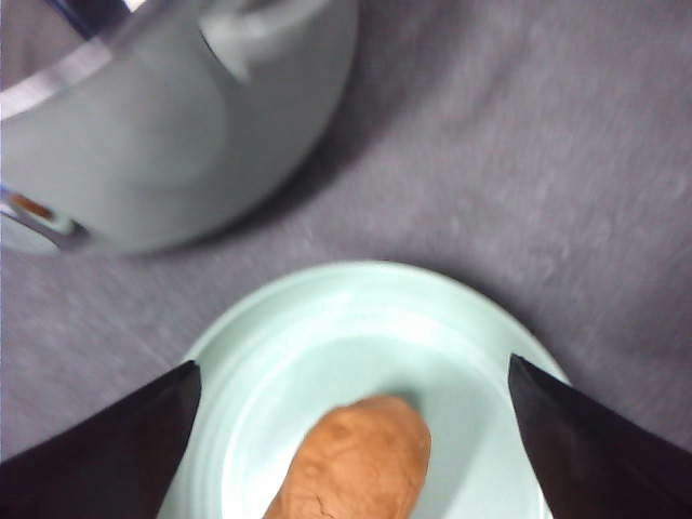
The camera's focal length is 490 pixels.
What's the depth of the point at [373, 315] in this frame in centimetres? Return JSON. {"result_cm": 23.9}
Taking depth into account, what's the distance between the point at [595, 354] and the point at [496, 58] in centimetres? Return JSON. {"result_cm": 16.6}
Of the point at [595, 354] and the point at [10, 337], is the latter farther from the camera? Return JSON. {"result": true}
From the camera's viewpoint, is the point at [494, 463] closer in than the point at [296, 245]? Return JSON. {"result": true}
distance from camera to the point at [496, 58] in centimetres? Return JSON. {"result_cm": 27.5}
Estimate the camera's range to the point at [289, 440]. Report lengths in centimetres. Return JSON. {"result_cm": 23.6}
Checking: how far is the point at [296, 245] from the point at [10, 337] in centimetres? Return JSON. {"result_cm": 17.8}
